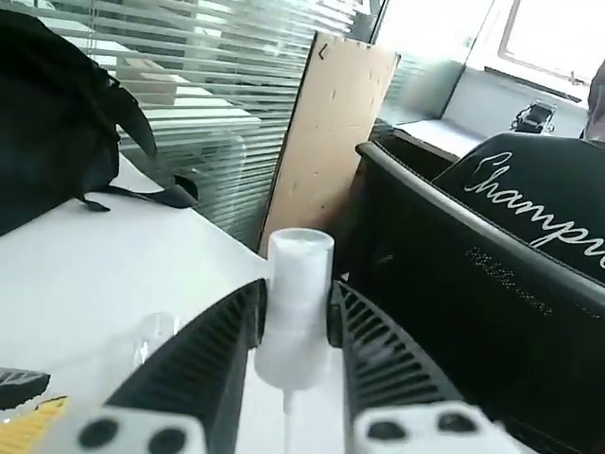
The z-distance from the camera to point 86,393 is 0.34 metres.
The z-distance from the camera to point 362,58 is 1.03 metres.
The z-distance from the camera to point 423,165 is 1.37 metres.
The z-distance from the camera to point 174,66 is 0.78 metres.
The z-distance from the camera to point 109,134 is 0.55 metres.
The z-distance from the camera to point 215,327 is 0.10 metres.
